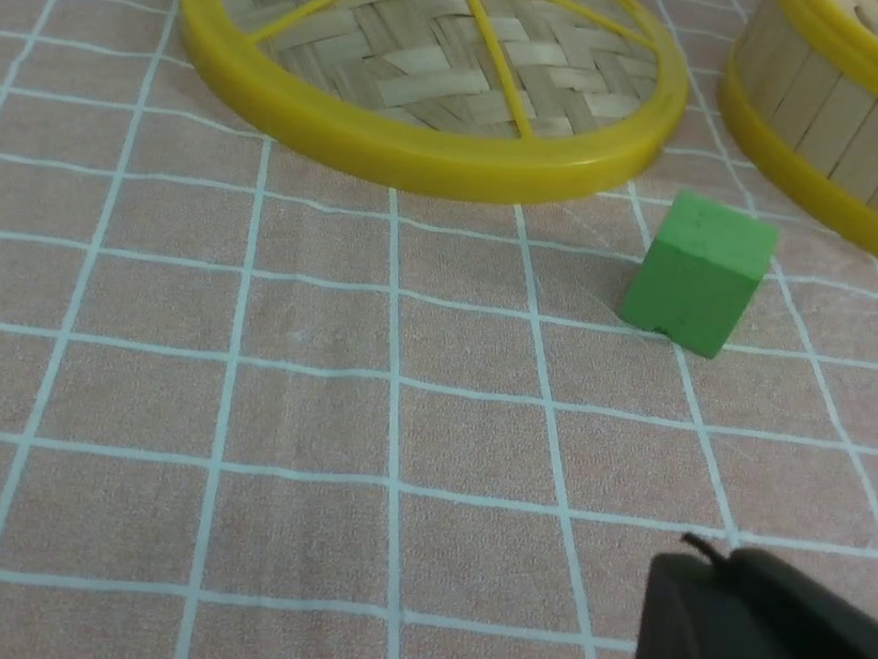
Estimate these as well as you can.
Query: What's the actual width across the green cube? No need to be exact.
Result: 4 centimeters
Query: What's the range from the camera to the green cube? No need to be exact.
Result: 31 centimeters
